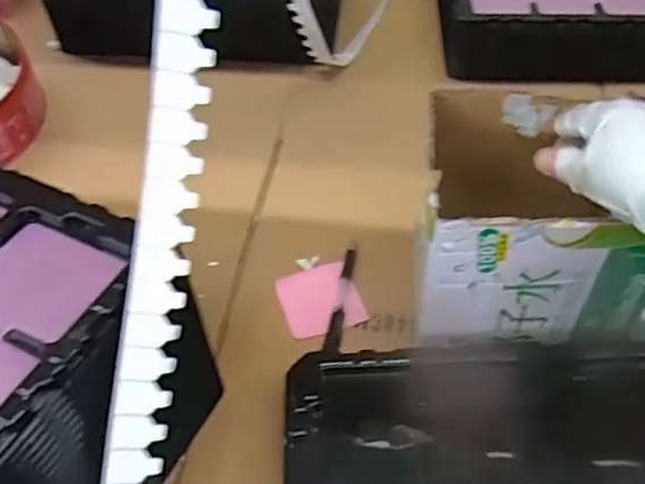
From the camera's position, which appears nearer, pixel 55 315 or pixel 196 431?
pixel 55 315

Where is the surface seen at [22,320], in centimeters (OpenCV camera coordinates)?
(-18.8, 5.0, 43.1)

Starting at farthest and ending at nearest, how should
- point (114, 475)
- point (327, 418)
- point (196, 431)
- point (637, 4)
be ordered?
point (637, 4) > point (196, 431) > point (327, 418) > point (114, 475)

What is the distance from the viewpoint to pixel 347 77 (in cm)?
87.5

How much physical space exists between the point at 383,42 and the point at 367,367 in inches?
20.87

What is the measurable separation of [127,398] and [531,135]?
1.227 feet

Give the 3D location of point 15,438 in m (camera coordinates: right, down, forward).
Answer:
(-0.172, 0.110, 0.384)

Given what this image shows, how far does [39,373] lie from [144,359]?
0.061 metres

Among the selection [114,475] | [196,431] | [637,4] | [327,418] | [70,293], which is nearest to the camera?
[114,475]

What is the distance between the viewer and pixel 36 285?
1.472 ft

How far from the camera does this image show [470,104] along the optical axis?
535 millimetres

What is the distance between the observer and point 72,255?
0.461 meters

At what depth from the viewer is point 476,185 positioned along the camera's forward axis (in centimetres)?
58.2

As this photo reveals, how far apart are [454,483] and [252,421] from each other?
0.195 m

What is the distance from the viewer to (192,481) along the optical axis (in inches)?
22.40

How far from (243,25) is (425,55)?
0.243 metres

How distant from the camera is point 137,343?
402mm

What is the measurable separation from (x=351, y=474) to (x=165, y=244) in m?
0.241

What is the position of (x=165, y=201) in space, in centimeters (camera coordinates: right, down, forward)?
(-9.0, -2.3, 39.1)

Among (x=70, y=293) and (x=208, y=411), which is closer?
(x=70, y=293)

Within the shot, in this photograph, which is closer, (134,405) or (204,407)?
(134,405)

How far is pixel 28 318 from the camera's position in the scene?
43.3cm

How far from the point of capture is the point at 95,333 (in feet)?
1.363
